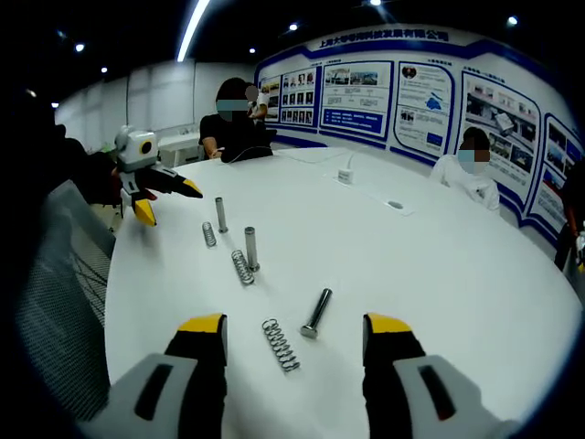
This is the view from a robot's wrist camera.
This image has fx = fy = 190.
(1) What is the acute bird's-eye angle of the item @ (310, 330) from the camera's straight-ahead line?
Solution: approximately 20 deg
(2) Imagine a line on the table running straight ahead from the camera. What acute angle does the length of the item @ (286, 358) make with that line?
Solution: approximately 27 deg
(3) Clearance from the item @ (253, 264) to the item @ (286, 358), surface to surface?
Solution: approximately 7 cm
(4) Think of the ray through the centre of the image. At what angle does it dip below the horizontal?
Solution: approximately 30 deg
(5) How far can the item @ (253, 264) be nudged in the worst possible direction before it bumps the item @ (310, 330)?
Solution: approximately 8 cm
